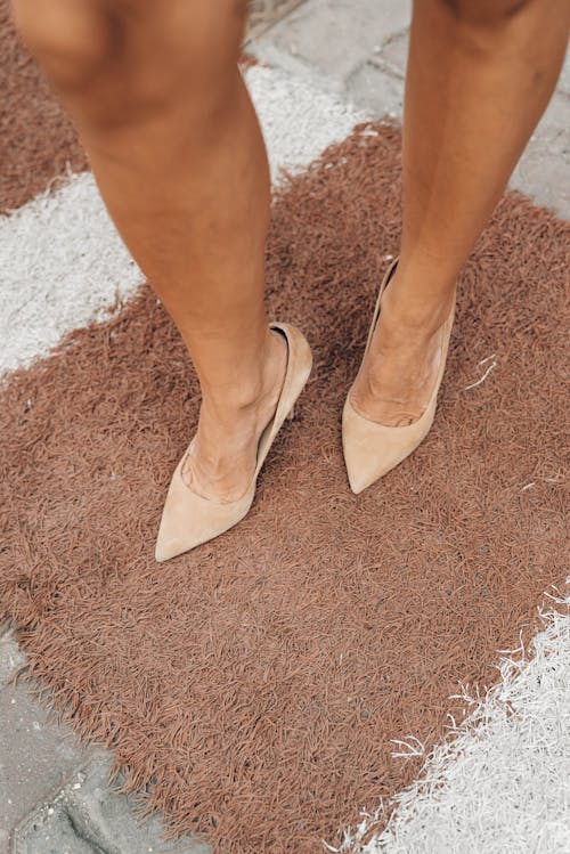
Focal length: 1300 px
Q: which one closer to camera, the spot at column 380, row 66 or the beige high heel shoe at column 219, row 515?
A: That's the beige high heel shoe at column 219, row 515.
Q: Report the depth value at the spot at column 30, row 551. Report lengths in centimetres. No need to be exact.
A: It's 105 cm away.
Q: Report the depth value at the spot at column 548, row 482. Report lengths in centimetres. No need to be exact.
A: 106 cm or so.
Q: Camera distance of the spot at column 456, row 587? Report lengths in centimetres. No need to be exact.
A: Maybe 102 cm.
